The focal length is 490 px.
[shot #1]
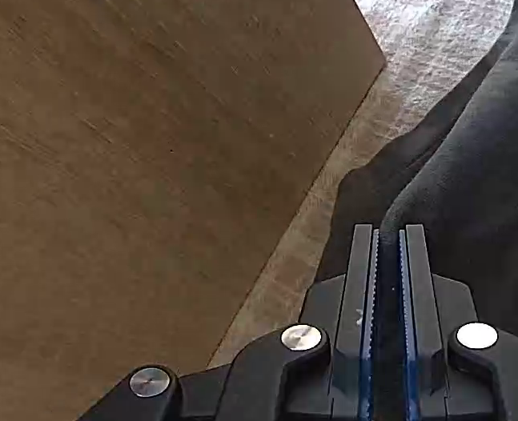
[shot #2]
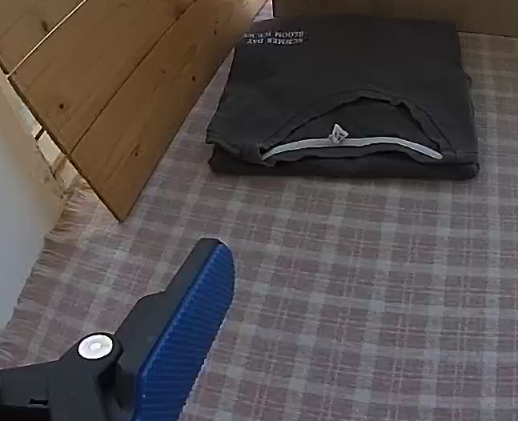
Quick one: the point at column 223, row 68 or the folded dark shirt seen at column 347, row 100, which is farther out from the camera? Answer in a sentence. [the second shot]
The point at column 223, row 68 is deeper.

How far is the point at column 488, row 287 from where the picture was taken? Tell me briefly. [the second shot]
Roughly 42.0 centimeters.

